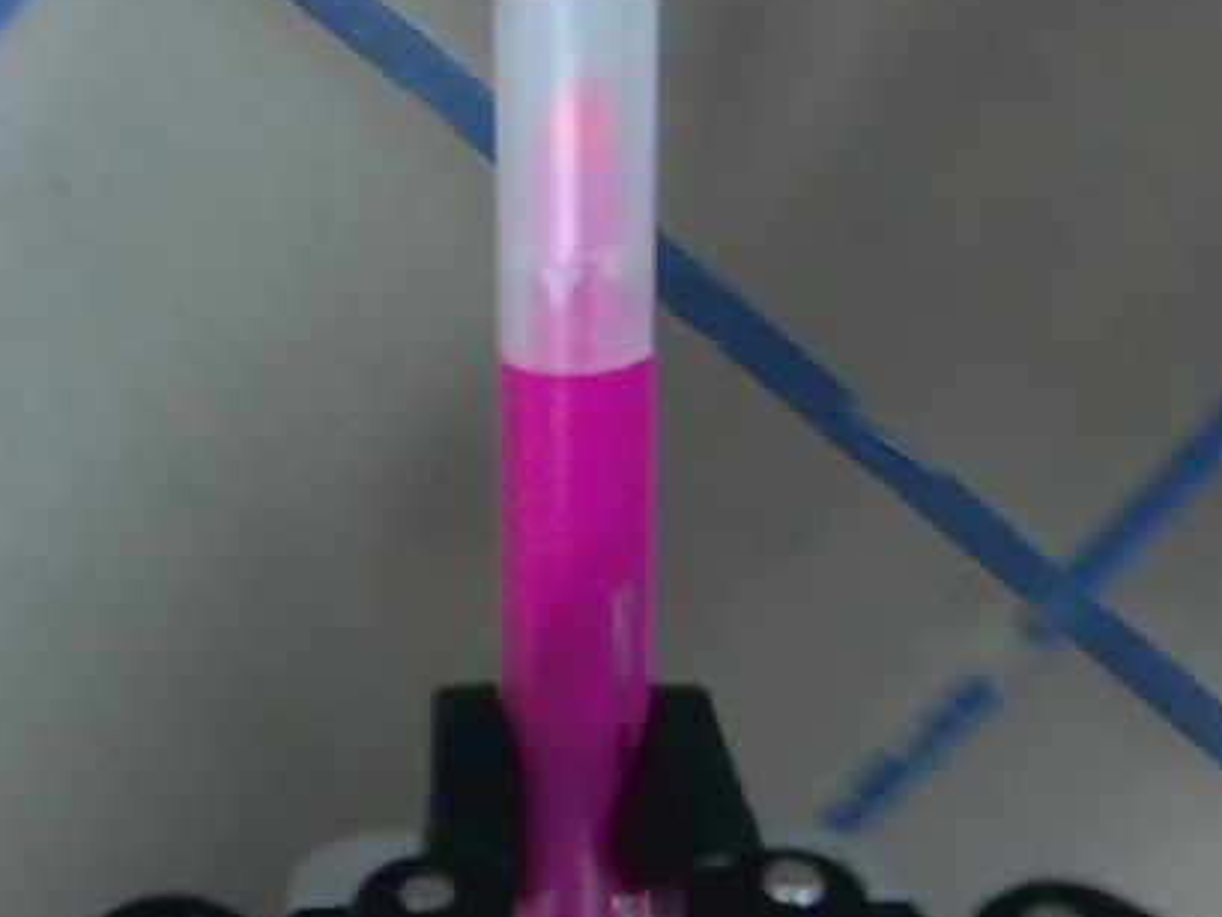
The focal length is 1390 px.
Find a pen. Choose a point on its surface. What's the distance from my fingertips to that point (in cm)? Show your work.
Where the fingertips would meet: pixel (569, 771), depth ≈ 16.0 cm
Pen: pixel (578, 46), depth ≈ 14.7 cm
Forward = object depth - fingertip depth = 14.7 - 16.0 = -1.3 cm
Right of the fingertips ≈ 0.0 cm
Down from the fingertips ≈ -8.2 cm
Straight-line distance = √(forward² + right² + down²) = √((-1.3)² + 0.0² + (-8.2)²) = 8.3 cm
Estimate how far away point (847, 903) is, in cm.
11.1
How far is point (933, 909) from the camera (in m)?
0.29
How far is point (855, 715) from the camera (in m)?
0.28
